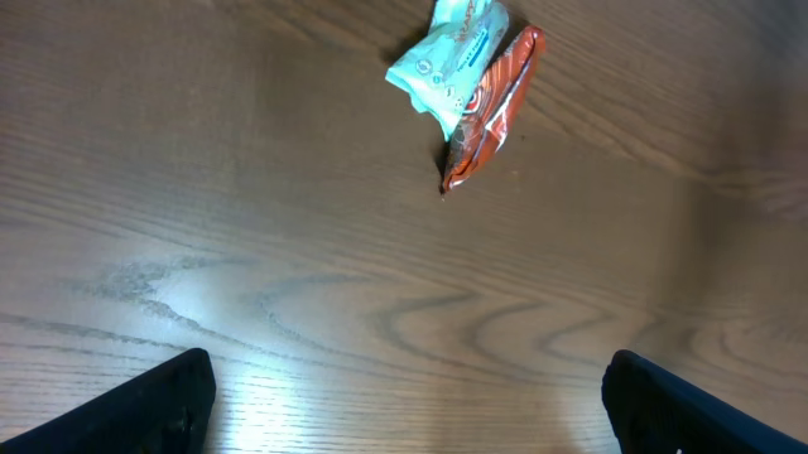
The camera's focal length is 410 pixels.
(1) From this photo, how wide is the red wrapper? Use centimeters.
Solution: 4.2cm
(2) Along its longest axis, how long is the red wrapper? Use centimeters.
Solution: I'd put the red wrapper at 15.3cm.
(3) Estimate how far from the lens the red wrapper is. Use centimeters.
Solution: I'd say 36.7cm.
